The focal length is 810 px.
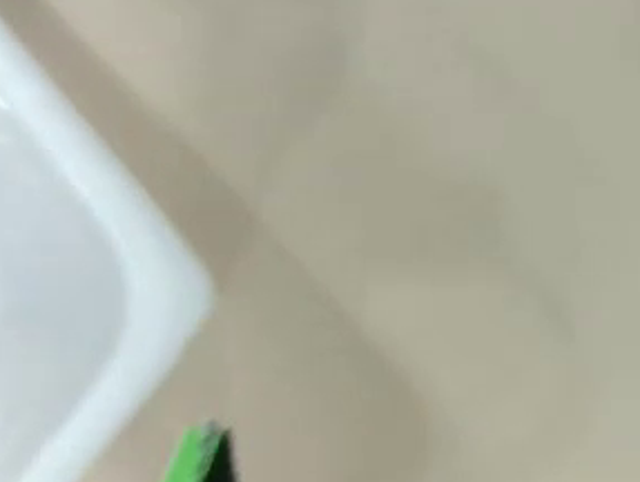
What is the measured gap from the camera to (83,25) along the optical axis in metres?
0.364

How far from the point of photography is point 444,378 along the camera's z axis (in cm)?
32.8

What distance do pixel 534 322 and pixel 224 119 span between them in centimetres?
15.8

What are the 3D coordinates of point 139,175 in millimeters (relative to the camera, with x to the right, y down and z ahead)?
(-81, -29, 355)

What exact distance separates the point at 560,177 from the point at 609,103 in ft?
0.125

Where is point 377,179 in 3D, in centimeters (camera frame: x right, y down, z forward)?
(2.4, -2.5, 33.5)

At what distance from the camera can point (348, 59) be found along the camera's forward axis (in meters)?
0.340

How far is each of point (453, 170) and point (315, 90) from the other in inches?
2.69

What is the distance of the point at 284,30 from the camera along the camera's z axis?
34.6 cm

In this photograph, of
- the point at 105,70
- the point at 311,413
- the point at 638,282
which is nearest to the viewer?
the point at 638,282

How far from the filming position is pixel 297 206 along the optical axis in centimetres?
34.1

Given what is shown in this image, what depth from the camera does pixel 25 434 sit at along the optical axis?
35.5 cm

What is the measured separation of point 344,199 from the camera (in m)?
0.338

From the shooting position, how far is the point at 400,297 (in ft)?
1.089

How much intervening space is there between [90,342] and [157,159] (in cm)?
8.6

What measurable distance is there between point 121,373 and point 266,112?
0.487 ft

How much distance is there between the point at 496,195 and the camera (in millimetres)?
326

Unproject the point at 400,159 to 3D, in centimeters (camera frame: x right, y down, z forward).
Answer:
(3.3, -3.4, 33.4)

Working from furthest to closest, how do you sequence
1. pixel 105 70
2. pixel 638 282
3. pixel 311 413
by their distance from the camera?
pixel 105 70 > pixel 311 413 > pixel 638 282

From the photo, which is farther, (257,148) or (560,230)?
(257,148)

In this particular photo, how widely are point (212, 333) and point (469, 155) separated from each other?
0.434 feet

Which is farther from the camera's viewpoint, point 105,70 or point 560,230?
point 105,70
